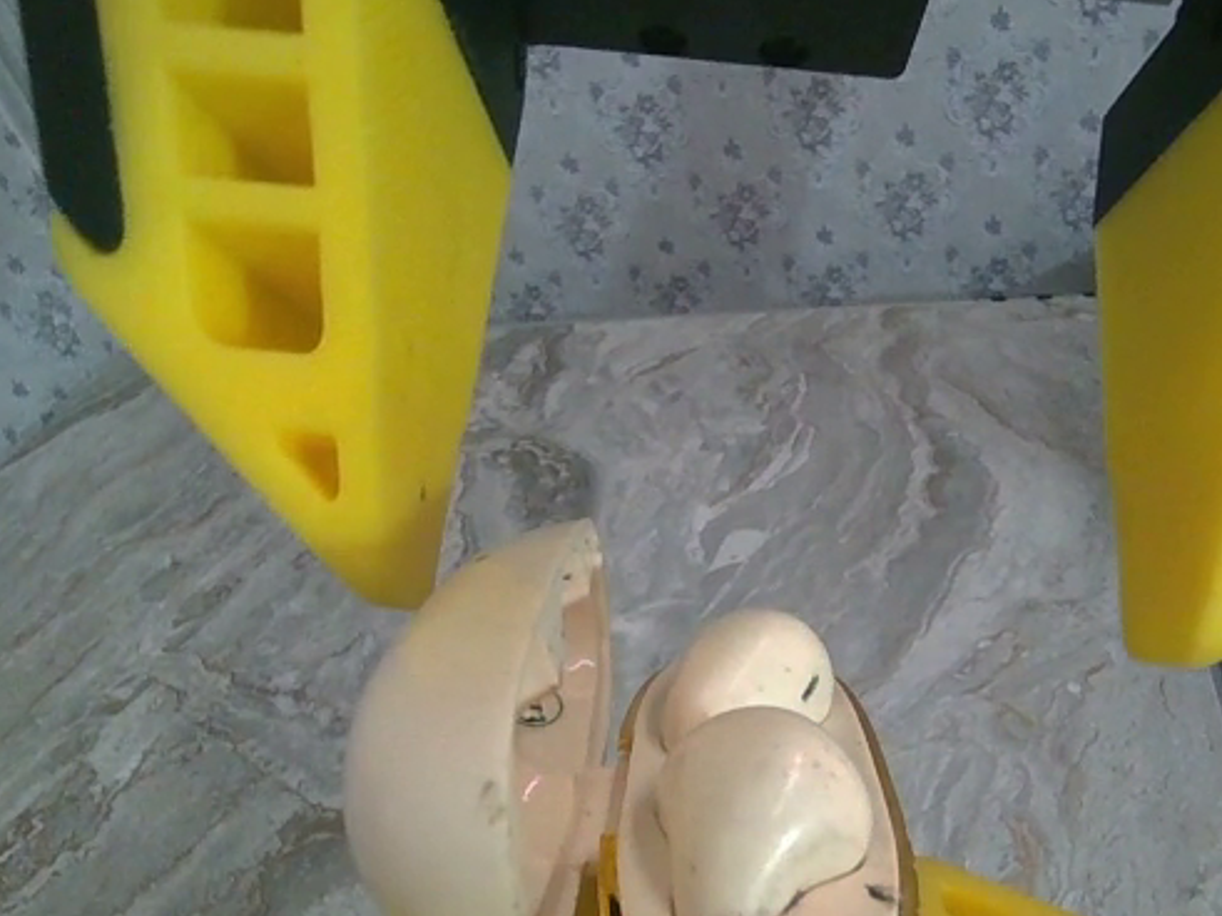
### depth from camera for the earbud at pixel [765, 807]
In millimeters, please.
Roughly 63 mm

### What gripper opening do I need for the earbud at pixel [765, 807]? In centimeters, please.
Roughly 1.4 cm

